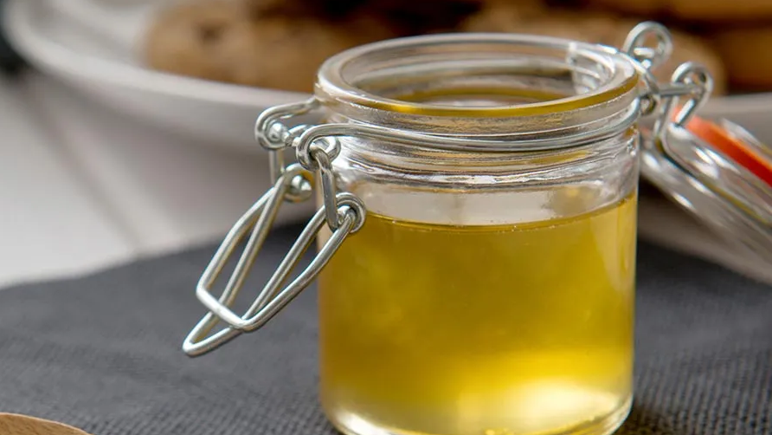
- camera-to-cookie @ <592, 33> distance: 43cm.
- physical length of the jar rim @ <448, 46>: 5cm.
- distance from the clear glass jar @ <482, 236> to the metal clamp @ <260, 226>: 4cm.
